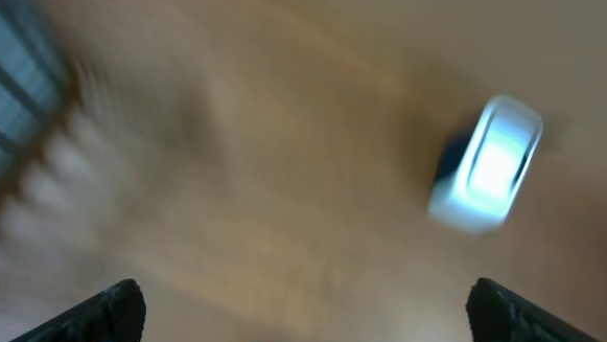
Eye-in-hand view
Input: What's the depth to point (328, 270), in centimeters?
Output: 39.6
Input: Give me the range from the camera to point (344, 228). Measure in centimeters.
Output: 41.5
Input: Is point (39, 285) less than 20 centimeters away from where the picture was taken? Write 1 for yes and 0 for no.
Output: 0
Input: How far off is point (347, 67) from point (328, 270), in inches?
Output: 10.8
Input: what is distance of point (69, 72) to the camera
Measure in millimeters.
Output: 362
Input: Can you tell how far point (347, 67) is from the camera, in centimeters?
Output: 47.3
